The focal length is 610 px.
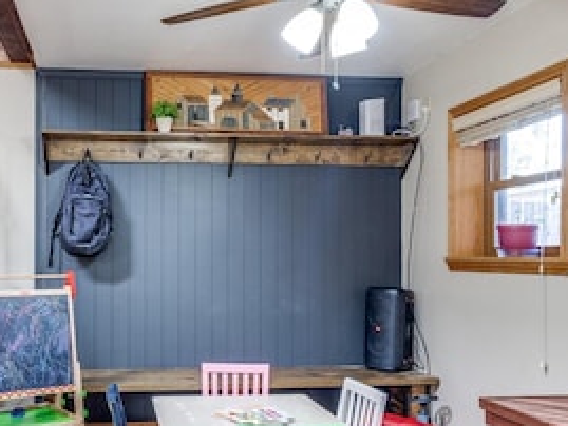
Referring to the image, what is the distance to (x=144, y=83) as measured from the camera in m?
4.59

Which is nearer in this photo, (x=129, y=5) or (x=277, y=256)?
(x=129, y=5)

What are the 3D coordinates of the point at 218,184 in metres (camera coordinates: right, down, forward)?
(-0.53, -0.22, 4.71)

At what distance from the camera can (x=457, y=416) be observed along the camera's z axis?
166 inches

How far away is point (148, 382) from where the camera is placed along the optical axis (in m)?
3.97

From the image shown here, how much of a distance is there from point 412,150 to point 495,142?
0.74 metres

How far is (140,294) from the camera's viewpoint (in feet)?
14.7

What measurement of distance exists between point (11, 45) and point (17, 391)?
2.25 metres

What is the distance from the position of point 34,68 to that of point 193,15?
2175 millimetres

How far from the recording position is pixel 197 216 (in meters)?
4.66

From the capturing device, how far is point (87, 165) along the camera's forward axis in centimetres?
435

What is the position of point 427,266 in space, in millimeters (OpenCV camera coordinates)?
(993, 407, 4711)

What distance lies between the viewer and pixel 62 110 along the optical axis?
4431 millimetres

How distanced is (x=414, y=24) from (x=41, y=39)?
92.3 inches

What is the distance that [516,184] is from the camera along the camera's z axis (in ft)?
13.5

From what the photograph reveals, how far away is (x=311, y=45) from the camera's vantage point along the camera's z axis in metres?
2.73

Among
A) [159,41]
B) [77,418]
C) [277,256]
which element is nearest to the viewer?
[77,418]

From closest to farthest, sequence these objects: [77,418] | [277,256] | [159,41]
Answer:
1. [77,418]
2. [159,41]
3. [277,256]

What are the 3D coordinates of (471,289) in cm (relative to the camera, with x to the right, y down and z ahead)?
(114, 51, 416)

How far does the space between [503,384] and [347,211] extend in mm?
1745

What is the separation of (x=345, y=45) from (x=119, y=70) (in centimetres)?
241

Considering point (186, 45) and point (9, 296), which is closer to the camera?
point (9, 296)
